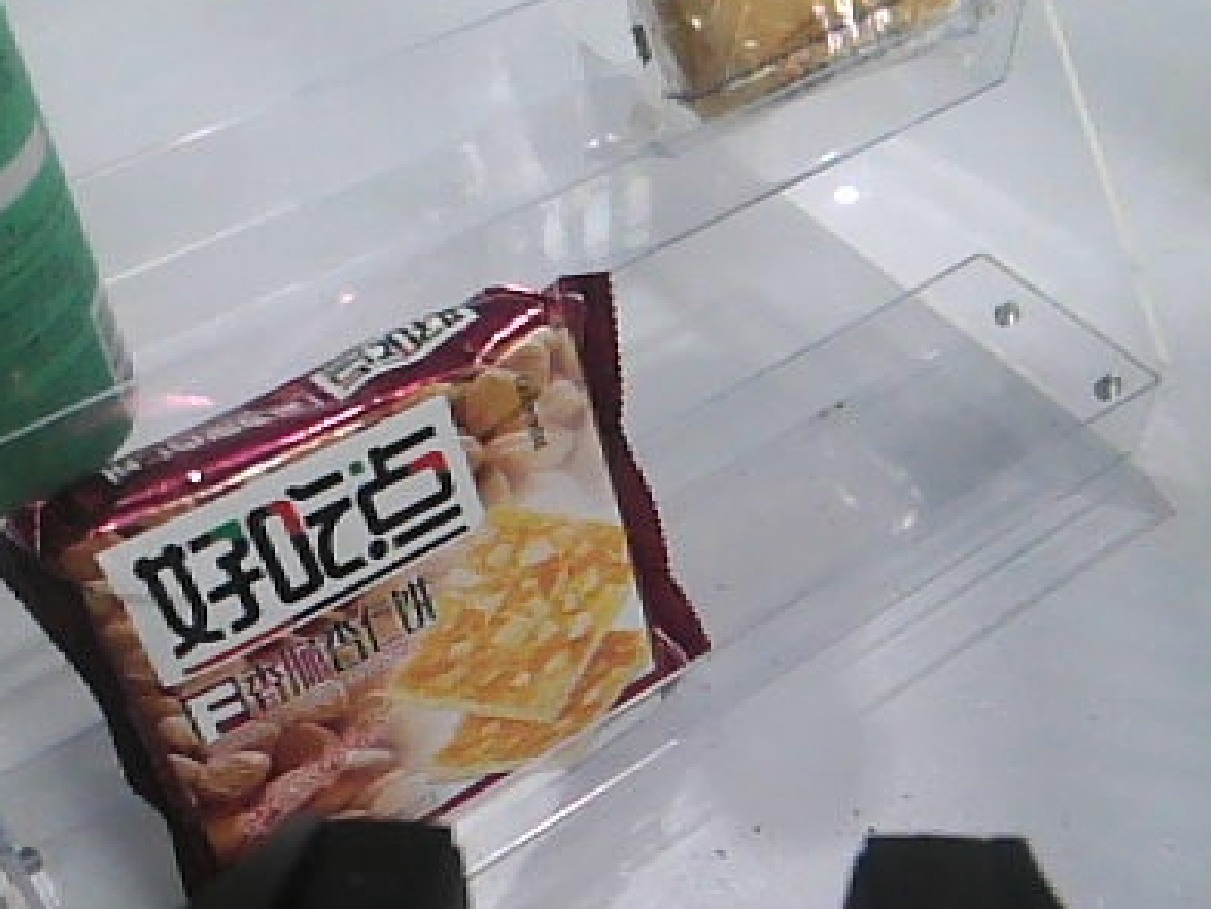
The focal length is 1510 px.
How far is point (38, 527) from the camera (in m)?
0.314
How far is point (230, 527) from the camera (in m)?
0.314
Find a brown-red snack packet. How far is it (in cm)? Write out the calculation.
Position in the image: (356, 595)
Edge pixels: (105, 719), (635, 468)
Apparent size = √((635 − 105)² + (719 − 468)²) = 586 px
Real size ≈ 13.6 cm
Depth = focal length × real size / apparent size = 1510 × 13.6 / 586 = 35.0 cm
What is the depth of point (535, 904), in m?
0.389
